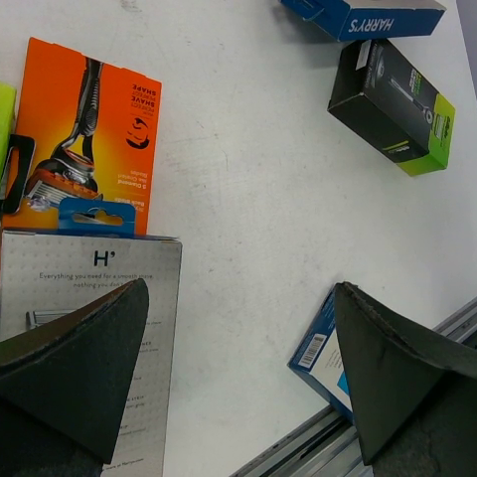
Which horizontal direction in the frame should the gripper slide to line up with the black-and-lime box at (384, 99)?
right

If the gripper wants to steer clear of the orange pack, which way should it move laterally?
right

If the robot picked up the black-and-lime box at (384, 99) and carried it to the orange pack, would that object end up farther from the camera or closer to it than where it started?
closer

